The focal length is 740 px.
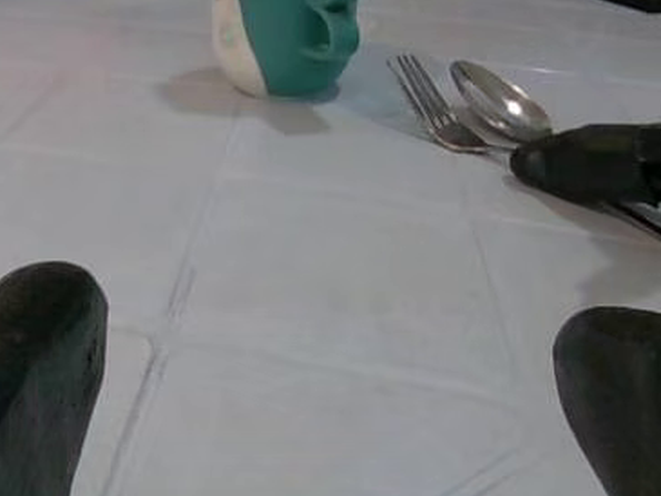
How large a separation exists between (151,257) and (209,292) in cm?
3.1

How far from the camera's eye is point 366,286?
0.846 feet

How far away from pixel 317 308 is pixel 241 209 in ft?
0.236

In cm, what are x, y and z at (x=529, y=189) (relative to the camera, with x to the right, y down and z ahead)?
(8.8, -2.6, 33.1)

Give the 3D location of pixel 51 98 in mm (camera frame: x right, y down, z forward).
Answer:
(-150, -80, 390)

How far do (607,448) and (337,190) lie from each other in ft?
0.765

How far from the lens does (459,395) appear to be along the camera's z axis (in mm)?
214

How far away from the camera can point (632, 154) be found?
0.289m

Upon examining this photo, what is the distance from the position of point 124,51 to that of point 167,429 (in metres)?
0.334

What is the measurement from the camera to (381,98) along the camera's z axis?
41.4 centimetres

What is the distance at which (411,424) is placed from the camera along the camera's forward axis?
0.203m

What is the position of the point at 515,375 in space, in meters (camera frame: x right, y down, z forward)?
(0.056, 0.039, 0.224)

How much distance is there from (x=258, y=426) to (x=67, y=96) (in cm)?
26.5

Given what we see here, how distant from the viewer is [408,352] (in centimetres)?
23.0

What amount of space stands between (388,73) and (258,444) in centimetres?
30.8

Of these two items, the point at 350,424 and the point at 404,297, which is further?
the point at 404,297

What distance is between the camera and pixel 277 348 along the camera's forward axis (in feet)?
0.742

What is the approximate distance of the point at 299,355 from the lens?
0.224 meters

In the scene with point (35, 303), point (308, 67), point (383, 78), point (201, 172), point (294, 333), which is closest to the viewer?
point (35, 303)

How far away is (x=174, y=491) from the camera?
17.6cm

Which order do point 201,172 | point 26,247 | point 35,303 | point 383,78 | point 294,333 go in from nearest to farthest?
point 35,303
point 294,333
point 26,247
point 201,172
point 383,78

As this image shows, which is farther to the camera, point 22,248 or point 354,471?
point 22,248

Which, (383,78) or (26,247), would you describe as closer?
(26,247)
